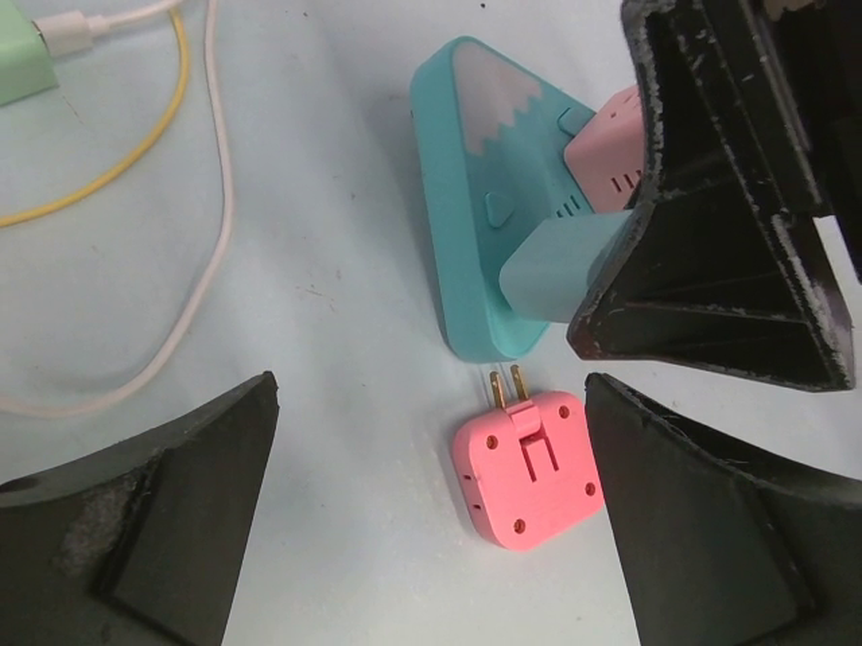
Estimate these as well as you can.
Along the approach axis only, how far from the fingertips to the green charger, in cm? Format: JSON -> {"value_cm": 9.9}
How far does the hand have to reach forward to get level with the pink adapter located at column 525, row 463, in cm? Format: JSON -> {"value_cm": 1.5}
